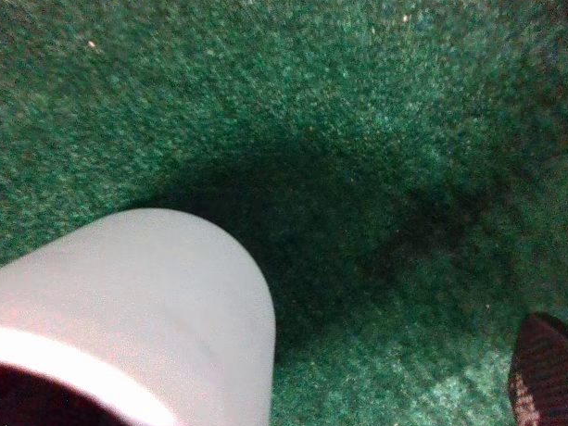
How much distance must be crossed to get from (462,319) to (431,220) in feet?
0.110

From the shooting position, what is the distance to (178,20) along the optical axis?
170 mm

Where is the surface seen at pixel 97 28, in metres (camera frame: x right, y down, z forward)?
(-0.056, -0.056, 0.171)

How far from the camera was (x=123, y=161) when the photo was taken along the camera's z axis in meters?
0.177

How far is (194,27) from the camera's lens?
6.70 inches

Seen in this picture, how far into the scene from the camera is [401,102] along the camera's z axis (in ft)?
0.563

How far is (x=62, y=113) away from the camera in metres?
0.175

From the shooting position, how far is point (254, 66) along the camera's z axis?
0.562 ft

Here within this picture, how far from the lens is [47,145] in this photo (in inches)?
6.96

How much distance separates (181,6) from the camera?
0.169m

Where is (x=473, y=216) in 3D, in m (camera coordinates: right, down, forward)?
(0.059, 0.001, 0.176)

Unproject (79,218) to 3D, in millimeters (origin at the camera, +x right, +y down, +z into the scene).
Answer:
(-65, 2, 180)

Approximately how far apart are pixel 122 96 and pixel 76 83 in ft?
0.048

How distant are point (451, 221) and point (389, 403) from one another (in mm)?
63

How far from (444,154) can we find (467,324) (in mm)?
55

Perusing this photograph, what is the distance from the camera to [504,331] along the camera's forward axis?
181mm

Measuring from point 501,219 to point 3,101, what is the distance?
15.8 cm

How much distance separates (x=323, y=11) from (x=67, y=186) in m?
0.096
